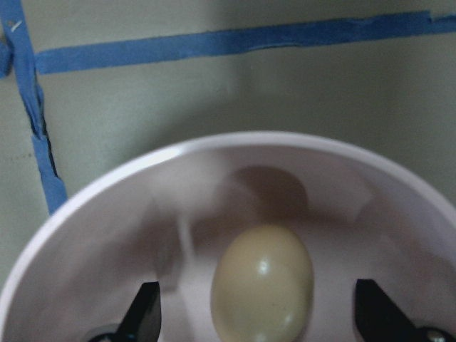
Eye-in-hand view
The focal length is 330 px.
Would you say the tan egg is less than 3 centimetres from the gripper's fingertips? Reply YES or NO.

NO.

